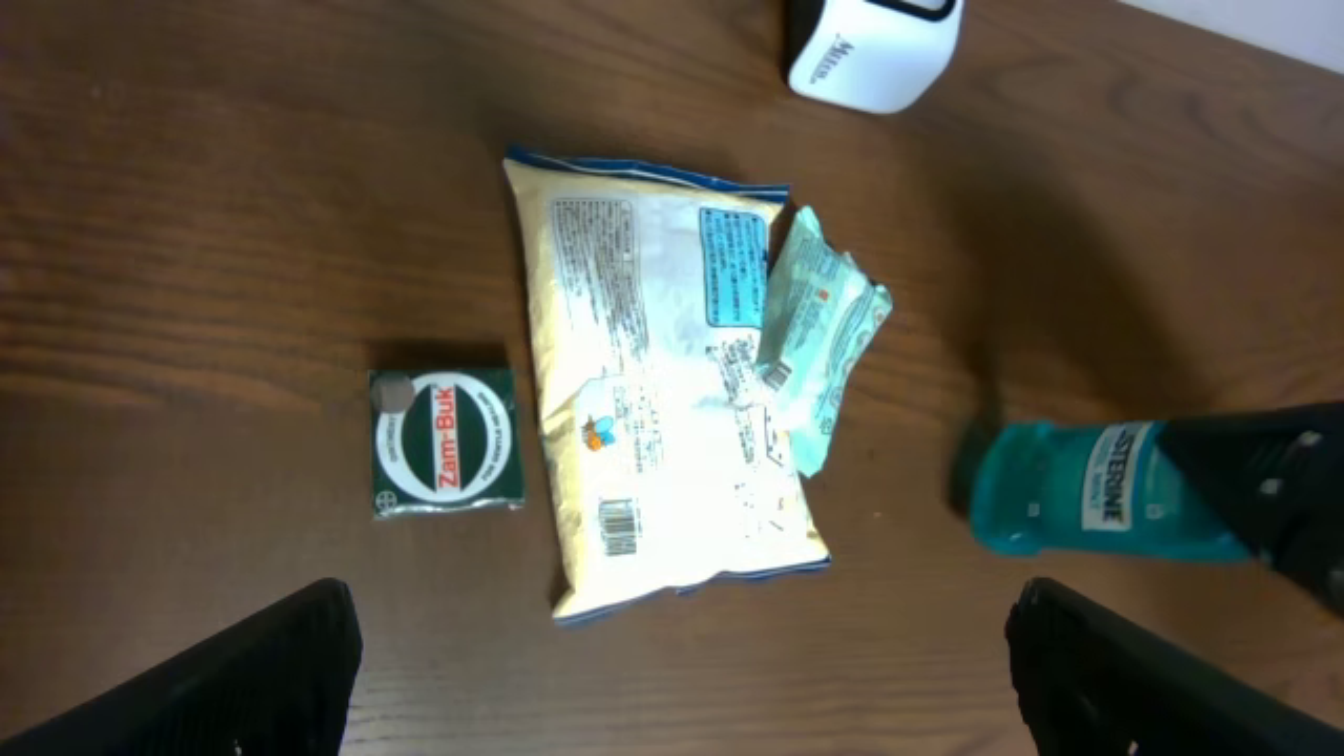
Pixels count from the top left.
Give your best guess for how wide the green Zam-Buk box is. In millimeters, please. A rough figure will do. Write numbers in words.
fifty-nine millimetres
